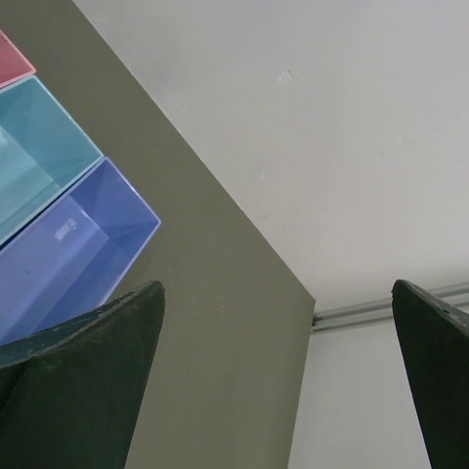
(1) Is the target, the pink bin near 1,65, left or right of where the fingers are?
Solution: Left.
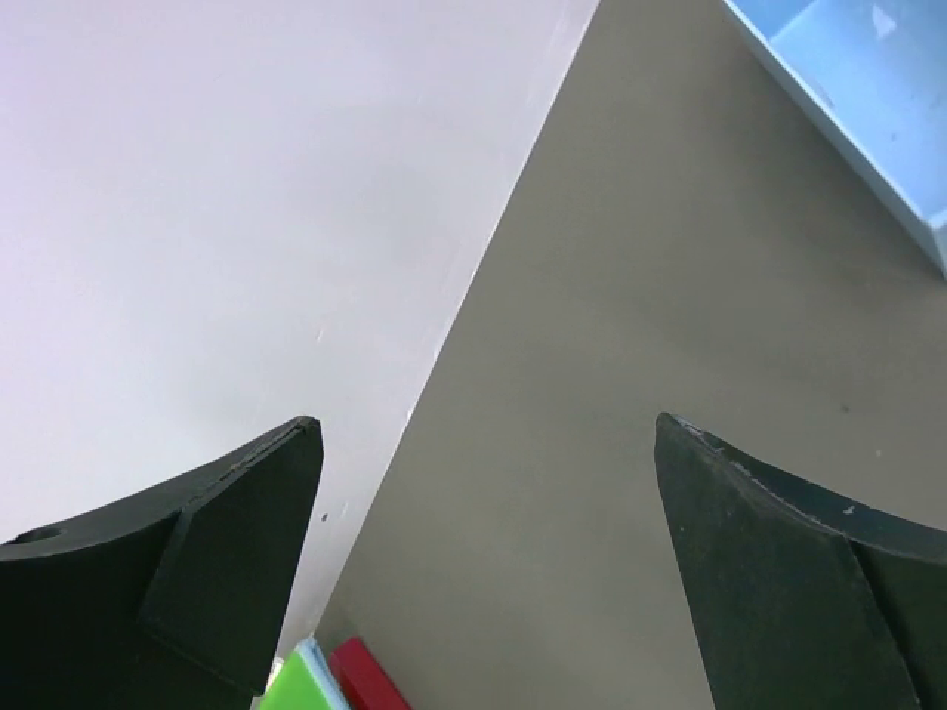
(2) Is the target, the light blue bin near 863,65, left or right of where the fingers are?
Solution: Right.
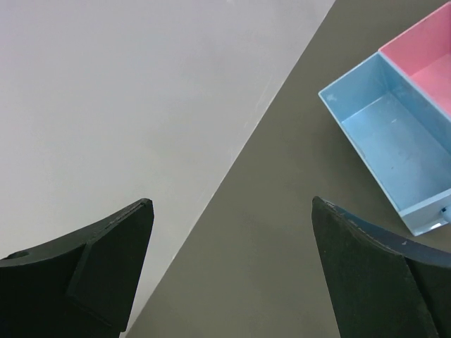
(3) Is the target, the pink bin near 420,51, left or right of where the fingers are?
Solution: Right.
